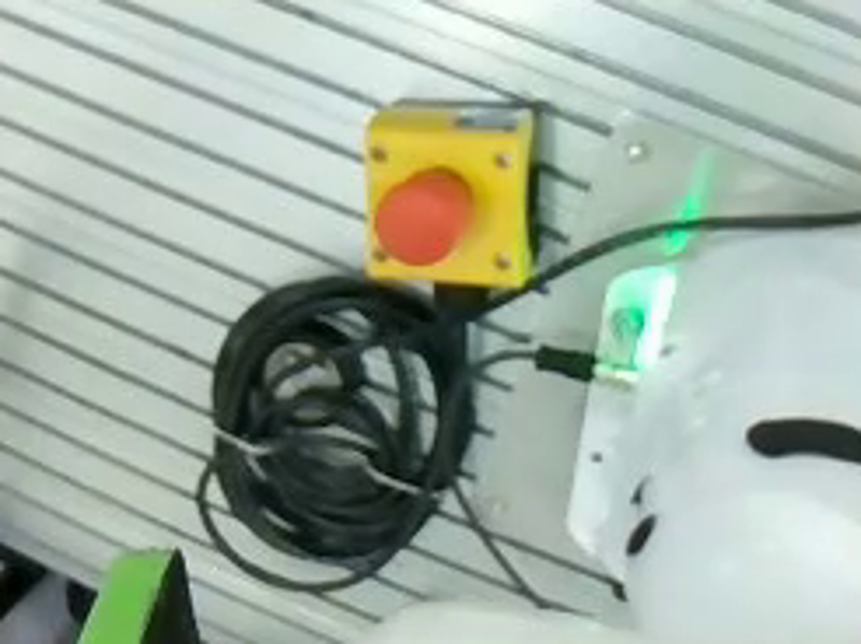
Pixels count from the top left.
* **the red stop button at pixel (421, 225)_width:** 5 centimeters
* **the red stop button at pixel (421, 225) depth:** 53 centimeters
